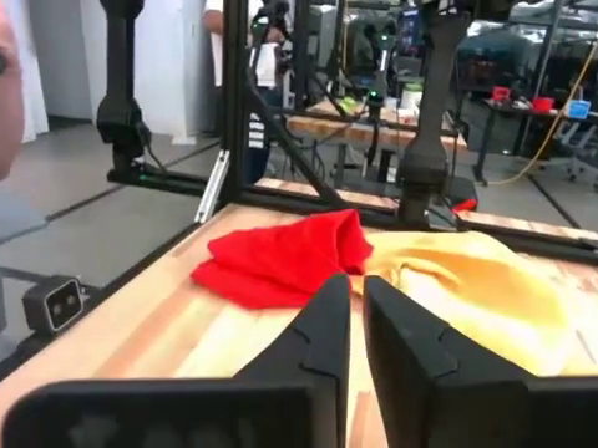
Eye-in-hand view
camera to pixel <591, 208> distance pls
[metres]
Roughly 3.325 metres from the viewpoint.
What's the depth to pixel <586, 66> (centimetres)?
I'd estimate 352.3 centimetres.
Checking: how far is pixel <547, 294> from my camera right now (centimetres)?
Somewhere near 49.5 centimetres.
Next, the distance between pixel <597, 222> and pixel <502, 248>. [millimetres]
Looks like 3224 millimetres.
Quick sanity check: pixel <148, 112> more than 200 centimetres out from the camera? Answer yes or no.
Yes
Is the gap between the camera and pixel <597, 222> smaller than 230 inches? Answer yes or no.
Yes
